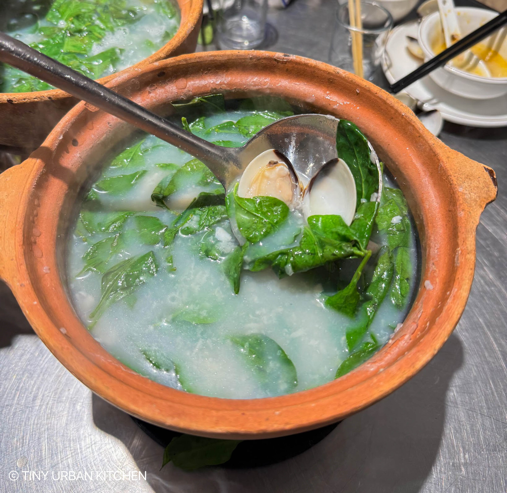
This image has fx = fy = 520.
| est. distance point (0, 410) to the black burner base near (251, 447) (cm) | 17.4 |
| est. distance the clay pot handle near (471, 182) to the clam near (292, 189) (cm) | 10.6 |
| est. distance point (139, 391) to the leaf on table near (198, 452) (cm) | 8.7 |
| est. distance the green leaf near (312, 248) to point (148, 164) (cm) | 13.8 |
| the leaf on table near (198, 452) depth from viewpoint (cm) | 30.5 |
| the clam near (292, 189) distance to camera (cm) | 33.0 |
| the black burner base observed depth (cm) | 32.2 |
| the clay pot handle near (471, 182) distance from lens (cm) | 28.7 |
